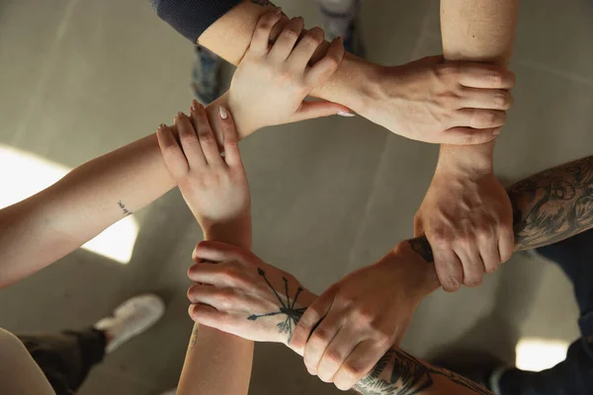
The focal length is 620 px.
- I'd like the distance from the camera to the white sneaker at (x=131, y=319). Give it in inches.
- 62.0in from the camera.
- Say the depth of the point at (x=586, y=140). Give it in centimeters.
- About 169.3cm.
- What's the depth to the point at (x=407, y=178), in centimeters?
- Roughly 169.0cm from the viewpoint.
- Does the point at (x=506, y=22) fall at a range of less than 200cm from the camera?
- yes
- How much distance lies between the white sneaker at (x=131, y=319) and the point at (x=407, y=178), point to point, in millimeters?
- About 821mm apart.
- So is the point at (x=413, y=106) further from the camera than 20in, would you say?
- yes
